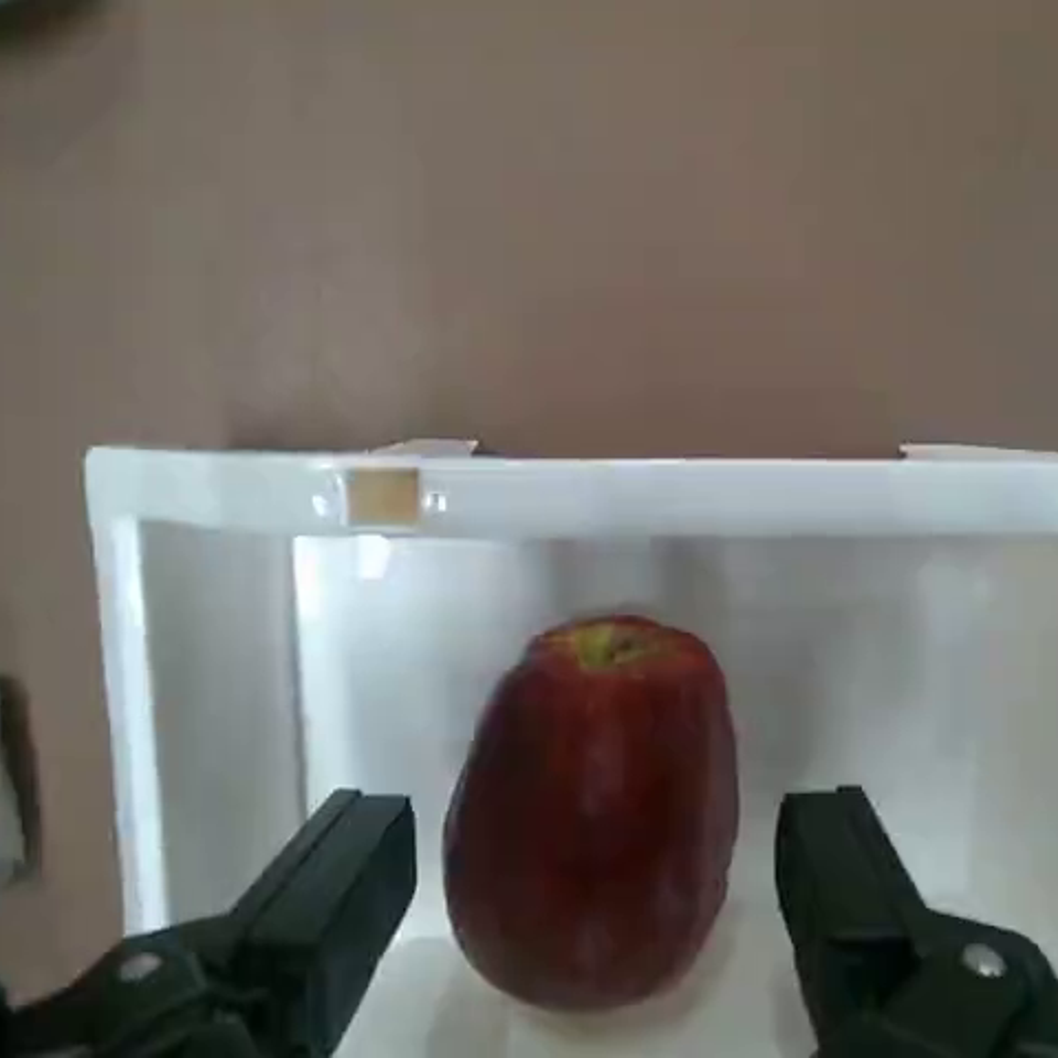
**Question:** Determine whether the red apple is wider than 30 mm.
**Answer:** yes

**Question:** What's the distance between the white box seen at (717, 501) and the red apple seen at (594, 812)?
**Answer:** about 81 mm

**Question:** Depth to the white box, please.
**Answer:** about 125 mm

